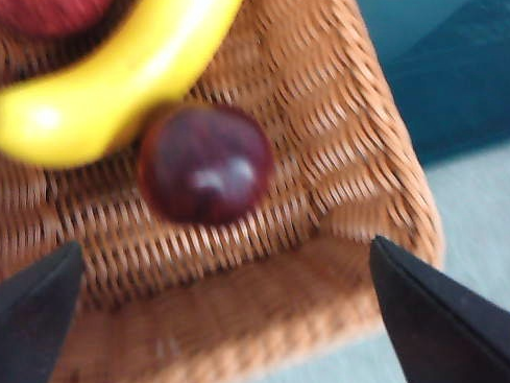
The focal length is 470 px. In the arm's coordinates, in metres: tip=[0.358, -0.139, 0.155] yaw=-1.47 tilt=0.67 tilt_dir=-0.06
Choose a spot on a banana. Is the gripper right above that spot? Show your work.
Banana: pixel (66, 117)
Where the gripper would land: (200, 268)
Gap right in the image ~ -0.059 m
Gap up in the image ~ 0.057 m
Image right, in the arm's axes = (cos(yaw), sin(yaw)) = (cos(-1.47), sin(-1.47)) = (0.101, -0.995)
Image up, in the arm's axes = (-sin(yaw), cos(yaw)) = (0.995, 0.101)
Move = gap right * image right + gap up * image up = -0.059 * (0.101, -0.995) + 0.057 * (0.995, 0.101) = (0.051, 0.064) m
Goal = tip + move = (0.358, -0.139) + (0.051, 0.064) = (0.409, -0.075) m
Distance to move = sqrt(0.051**2 + 0.064**2) = 0.082 m
Lined up (within 0.02 m)? 0.082 >= 0.02, so no
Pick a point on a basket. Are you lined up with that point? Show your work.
Basket: pixel (186, 305)
Where the gripper would land: (200, 268)
Gap right in the image ~ -0.008 m
Gap up in the image ~ -0.016 m
Image right, in the arm's axes = (cos(yaw), sin(yaw)) = (cos(-1.47), sin(-1.47)) = (0.101, -0.995)
Image up, in the arm's axes = (-sin(yaw), cos(yaw)) = (0.995, 0.101)
Move = gap right * image right + gap up * image up = -0.008 * (0.101, -0.995) + (-0.016) * (0.995, 0.101) = (-0.017, 0.006) m
Goal = tip + move = (0.358, -0.139) + (-0.017, 0.006) = (0.341, -0.133) m
Distance to move = sqrt((-0.017)**2 + 0.006**2) = 0.018 m
Lined up (within 0.02 m)? 0.018 < 0.02, so yes
